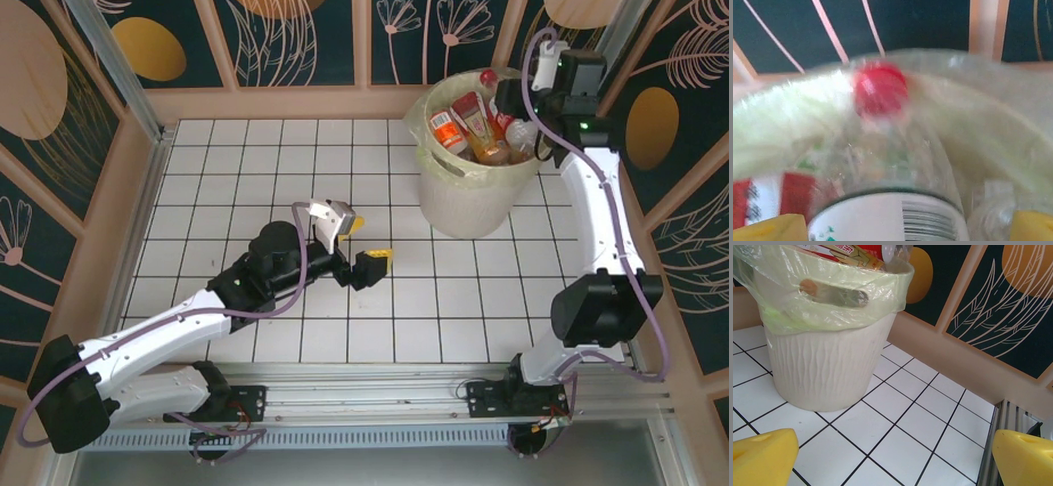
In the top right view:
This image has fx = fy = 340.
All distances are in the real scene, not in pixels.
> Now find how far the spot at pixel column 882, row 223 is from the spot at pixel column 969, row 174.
10.4 cm
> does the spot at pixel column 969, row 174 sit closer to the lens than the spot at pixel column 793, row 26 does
Yes
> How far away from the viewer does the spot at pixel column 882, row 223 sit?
12.9 cm
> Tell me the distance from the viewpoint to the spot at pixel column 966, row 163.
21.6 cm
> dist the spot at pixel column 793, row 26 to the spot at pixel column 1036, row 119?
33.8 cm
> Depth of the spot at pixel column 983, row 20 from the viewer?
38.7 cm
